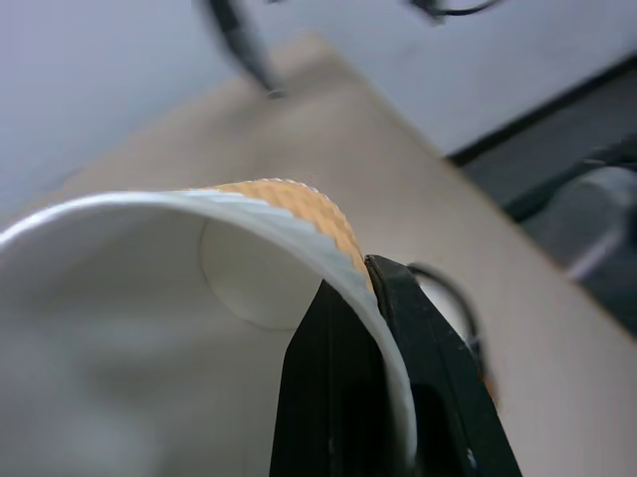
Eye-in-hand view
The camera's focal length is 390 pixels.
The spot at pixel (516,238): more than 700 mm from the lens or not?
no

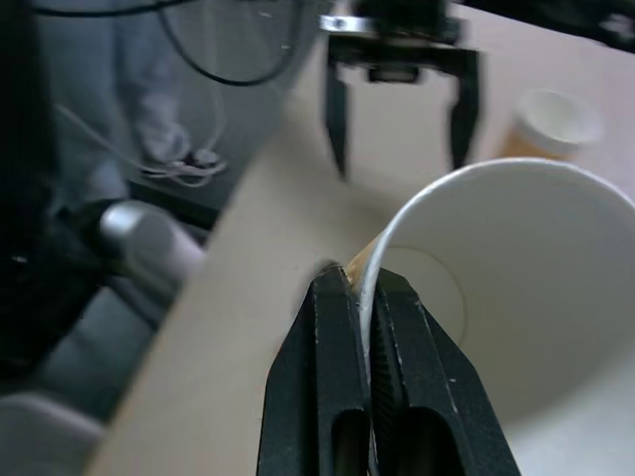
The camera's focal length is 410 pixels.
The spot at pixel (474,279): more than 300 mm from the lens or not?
no

